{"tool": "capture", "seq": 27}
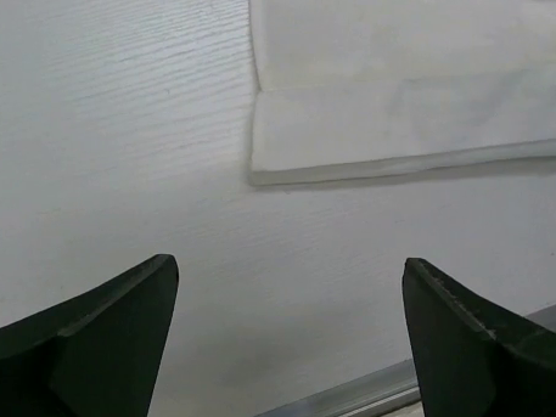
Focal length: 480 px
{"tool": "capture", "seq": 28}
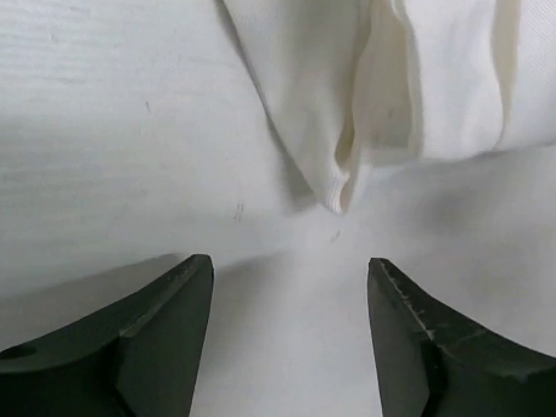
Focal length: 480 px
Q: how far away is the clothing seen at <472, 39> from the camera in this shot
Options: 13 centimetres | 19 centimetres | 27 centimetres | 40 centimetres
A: 13 centimetres
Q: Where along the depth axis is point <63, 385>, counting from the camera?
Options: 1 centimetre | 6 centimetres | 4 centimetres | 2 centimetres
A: 6 centimetres
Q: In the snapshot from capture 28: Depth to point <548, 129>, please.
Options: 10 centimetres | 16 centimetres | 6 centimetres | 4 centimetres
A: 16 centimetres
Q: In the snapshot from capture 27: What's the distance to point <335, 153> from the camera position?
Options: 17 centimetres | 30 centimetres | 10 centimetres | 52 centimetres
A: 30 centimetres
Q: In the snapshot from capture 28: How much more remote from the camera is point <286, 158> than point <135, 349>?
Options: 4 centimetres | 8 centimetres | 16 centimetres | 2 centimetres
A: 8 centimetres
